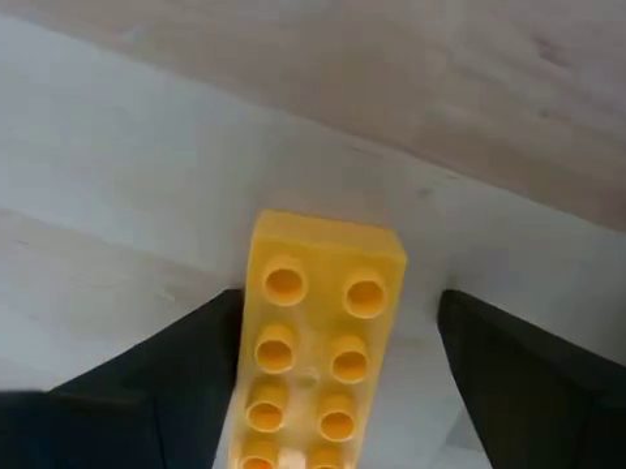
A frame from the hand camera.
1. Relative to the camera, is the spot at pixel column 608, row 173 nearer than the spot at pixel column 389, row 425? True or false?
true
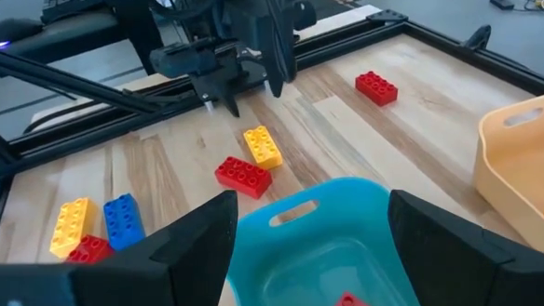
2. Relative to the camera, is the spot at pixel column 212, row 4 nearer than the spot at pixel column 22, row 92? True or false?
true
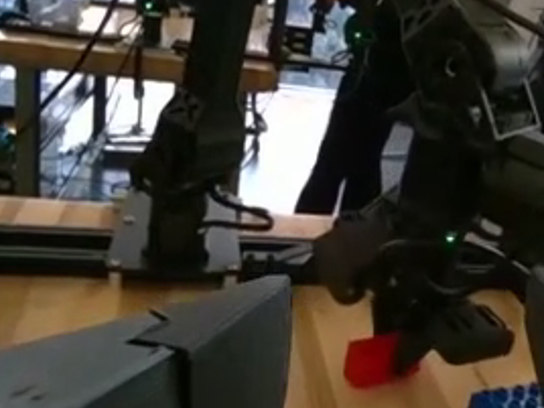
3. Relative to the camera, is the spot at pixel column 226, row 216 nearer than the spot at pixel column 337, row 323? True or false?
false
